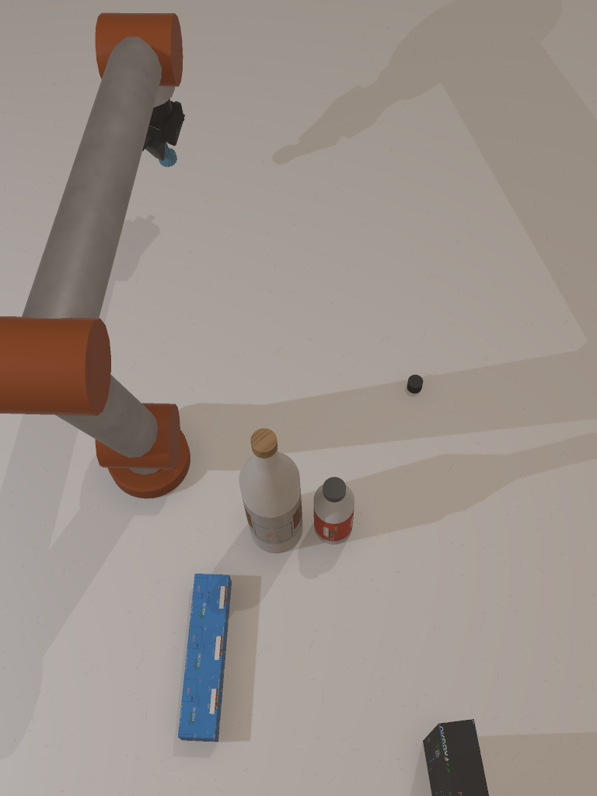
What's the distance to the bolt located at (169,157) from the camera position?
Approximately 136 cm.
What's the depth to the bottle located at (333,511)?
Approximately 113 cm.
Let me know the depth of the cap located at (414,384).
Approximately 133 cm.
